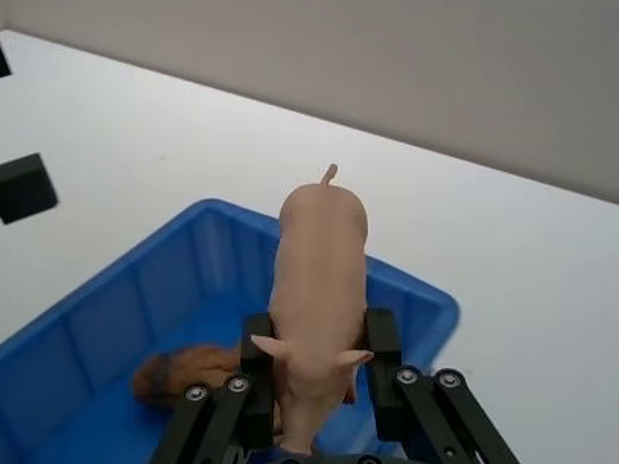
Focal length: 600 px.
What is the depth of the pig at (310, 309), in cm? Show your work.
Physical span ≈ 2.7 cm
Opposite edges: (270, 311), (366, 307)
Span in the image = √((366 - 270)² + (311 - 307)²) = 96 px
Depth = focal length · physical span / span in the image = 600 · 2.7 / 96 = 16.9 cm
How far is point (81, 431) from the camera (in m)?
0.323
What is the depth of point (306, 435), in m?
0.159
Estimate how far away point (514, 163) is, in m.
0.516
